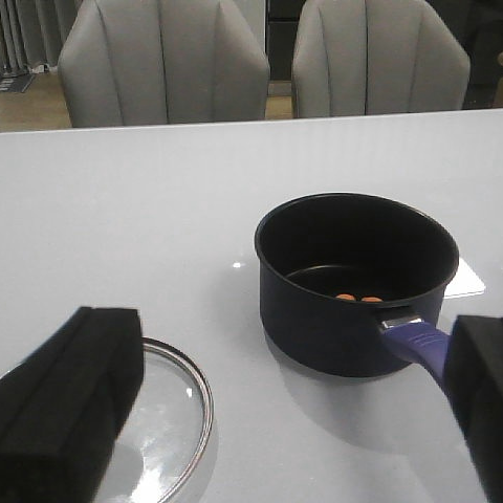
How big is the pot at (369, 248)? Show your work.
Real span ~ 14.4 cm
Opposite edges: (260, 278), (444, 292)
Apparent span = sqrt((444 - 260)**2 + (292 - 278)**2) = 185 px
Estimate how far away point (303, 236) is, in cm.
50.6
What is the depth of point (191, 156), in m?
0.776
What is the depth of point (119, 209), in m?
0.634
